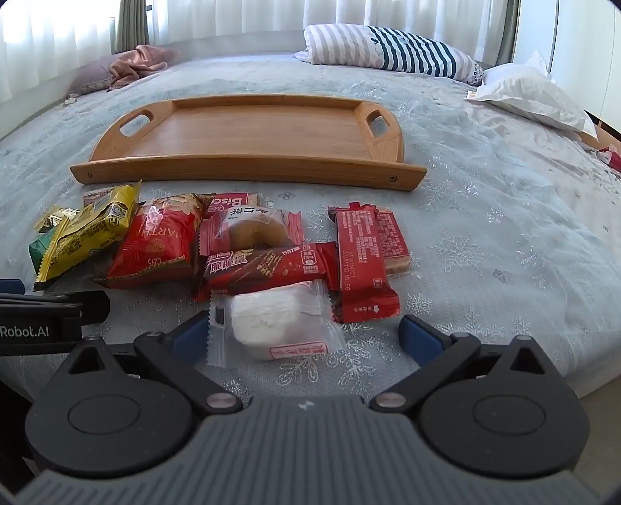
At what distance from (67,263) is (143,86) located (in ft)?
3.038

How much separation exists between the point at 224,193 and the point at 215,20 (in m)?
1.730

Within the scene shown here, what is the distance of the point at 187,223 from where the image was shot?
0.537ft

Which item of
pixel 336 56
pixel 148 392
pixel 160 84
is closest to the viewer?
pixel 148 392

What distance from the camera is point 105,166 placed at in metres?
0.242

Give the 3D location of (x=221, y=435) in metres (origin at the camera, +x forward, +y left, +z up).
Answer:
(0.046, 0.017, -0.036)

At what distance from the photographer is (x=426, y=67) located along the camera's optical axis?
3.524ft

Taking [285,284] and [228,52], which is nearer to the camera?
[285,284]

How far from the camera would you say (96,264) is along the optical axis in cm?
14.9

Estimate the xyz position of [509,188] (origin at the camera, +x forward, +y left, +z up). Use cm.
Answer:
(28.6, -24.5, 7.2)

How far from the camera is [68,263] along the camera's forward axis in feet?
0.440

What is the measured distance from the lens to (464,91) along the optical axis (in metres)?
0.916

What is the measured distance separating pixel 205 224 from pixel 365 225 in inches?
4.06

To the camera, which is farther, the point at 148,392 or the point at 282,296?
the point at 282,296

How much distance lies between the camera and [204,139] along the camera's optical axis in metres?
0.320

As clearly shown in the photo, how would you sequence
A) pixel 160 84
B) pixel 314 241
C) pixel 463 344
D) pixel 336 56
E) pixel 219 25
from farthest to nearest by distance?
1. pixel 219 25
2. pixel 336 56
3. pixel 160 84
4. pixel 314 241
5. pixel 463 344

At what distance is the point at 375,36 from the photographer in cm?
106.2

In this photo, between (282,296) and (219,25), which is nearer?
(282,296)

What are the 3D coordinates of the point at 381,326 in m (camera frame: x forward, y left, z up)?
(0.147, -0.039, -0.042)

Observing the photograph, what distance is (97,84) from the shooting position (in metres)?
0.878

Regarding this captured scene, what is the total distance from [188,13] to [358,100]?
63.90 inches

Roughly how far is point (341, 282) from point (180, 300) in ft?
0.302

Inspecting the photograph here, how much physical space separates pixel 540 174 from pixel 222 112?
0.524 metres
